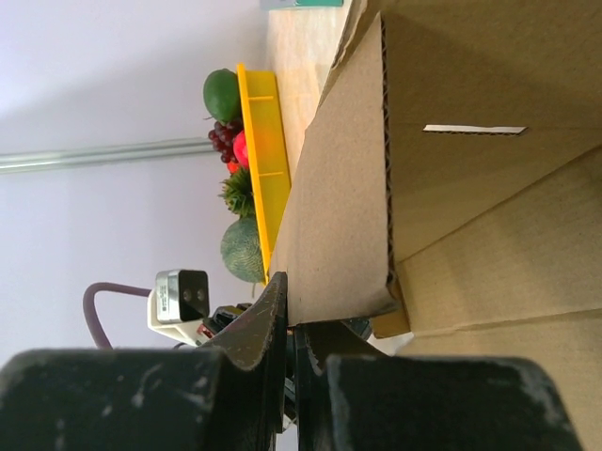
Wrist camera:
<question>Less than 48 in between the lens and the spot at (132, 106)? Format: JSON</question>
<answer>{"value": true}</answer>
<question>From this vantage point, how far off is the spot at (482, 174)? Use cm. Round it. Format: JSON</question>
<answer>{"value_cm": 14}</answer>
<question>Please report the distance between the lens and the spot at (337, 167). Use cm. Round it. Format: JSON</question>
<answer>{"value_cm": 9}</answer>
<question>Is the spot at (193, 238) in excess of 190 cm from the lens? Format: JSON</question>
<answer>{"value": false}</answer>
